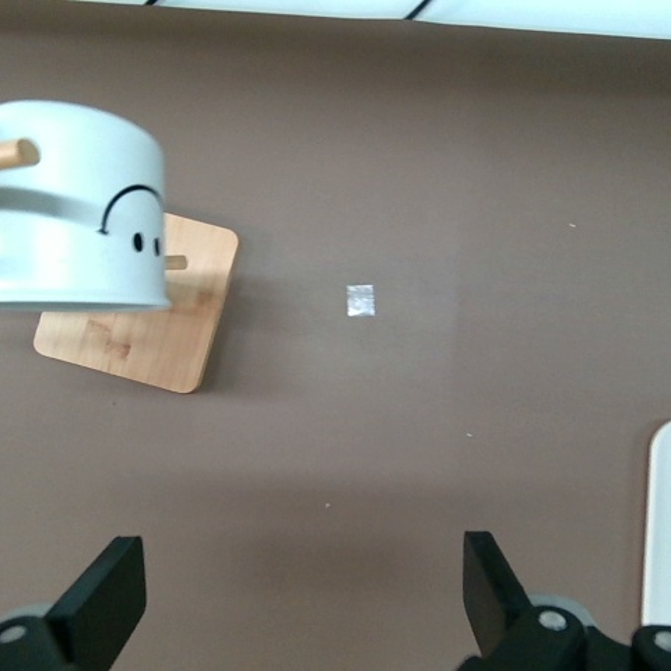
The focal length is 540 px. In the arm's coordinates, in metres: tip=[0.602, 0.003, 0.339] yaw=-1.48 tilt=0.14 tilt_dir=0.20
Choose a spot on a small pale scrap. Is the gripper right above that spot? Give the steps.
Small pale scrap: at (359, 294)
Where the gripper would land: (337, 426)
Gap right in the picture ≈ 0.023 m
Gap up in the picture ≈ 0.125 m
Picture right, in the arm's axes = (cos(yaw), sin(yaw)) = (cos(-1.48), sin(-1.48)) = (0.091, -0.996)
Picture up, in the arm's axes = (-sin(yaw), cos(yaw)) = (0.996, 0.091)
Move = gap right * picture right + gap up * picture up = 0.023 * (0.091, -0.996) + 0.125 * (0.996, 0.091) = (0.127, -0.012) m
Goal = tip + move = (0.602, 0.003) + (0.127, -0.012) = (0.729, -0.009) m
Length of the move = sqrt(0.127^2 + (-0.012)^2) = 0.128 m
Lined up (within 0.02 m)? 0.128 >= 0.02, so no
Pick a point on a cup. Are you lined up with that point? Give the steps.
Cup: at (65, 229)
Where the gripper would land: (337, 426)
Gap right in the picture ≈ -0.107 m
Gap up in the picture ≈ 0.115 m
Picture right, in the arm's axes = (cos(yaw), sin(yaw)) = (cos(-1.48), sin(-1.48)) = (0.091, -0.996)
Picture up, in the arm's axes = (-sin(yaw), cos(yaw)) = (0.996, 0.091)
Move = gap right * picture right + gap up * picture up = -0.107 * (0.091, -0.996) + 0.115 * (0.996, 0.091) = (0.105, 0.117) m
Goal = tip + move = (0.602, 0.003) + (0.105, 0.117) = (0.707, 0.120) m
Length of the move = sqrt(0.105^2 + 0.117^2) = 0.157 m
Lined up (within 0.02 m)? 0.157 >= 0.02, so no
